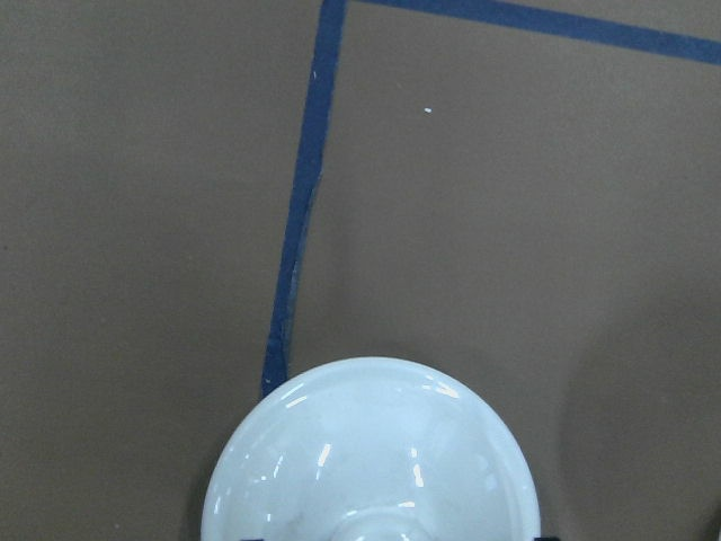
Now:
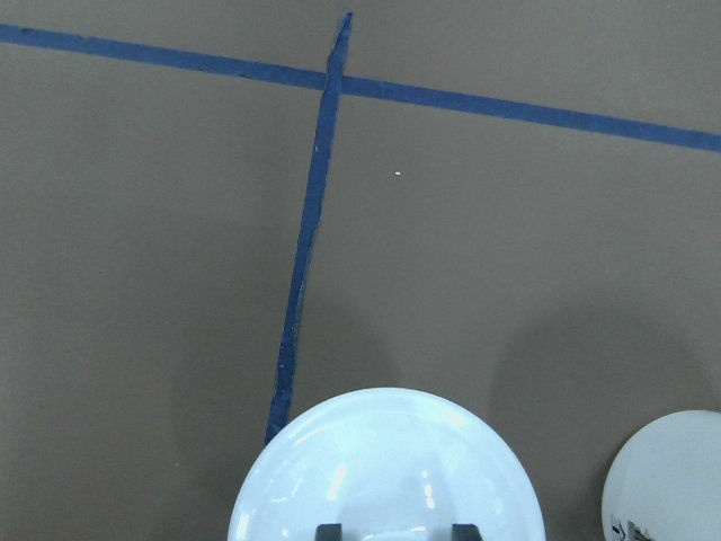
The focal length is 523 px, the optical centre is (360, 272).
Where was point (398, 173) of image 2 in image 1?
[427, 109]
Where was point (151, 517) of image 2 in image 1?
out of view
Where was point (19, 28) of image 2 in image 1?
out of view
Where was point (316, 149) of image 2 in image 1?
[314, 76]
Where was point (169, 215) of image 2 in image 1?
[107, 166]
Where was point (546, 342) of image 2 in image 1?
[633, 341]
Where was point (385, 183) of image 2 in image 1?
[411, 123]
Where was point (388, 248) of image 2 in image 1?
[415, 213]
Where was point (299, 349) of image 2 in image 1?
[292, 355]
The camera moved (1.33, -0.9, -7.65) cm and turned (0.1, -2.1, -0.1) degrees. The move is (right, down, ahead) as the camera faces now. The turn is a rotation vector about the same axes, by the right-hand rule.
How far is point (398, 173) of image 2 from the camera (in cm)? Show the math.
In image 1: (427, 109)
Lens distortion: small
Corrected for the turn = (427, 109) rotated by (-0.1, 2.1, 0.1) degrees = (447, 109)
Shift in y = 109 - 173 = -64 px
Pixels from centre = 109 - 272 = -163 px
Depth = (focal length * move down - pixels from centre * move ahead) / shift = (523 * (-0.9) - (-163) * (-7.65)) / (-64) = (-470.7 - 1246.95) / (-64) = -1717.65 / (-64) = 26.8 cm
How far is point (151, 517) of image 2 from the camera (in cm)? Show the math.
In image 1: out of view, so can't triangulate
Estimated depth ≈ 25.3 cm
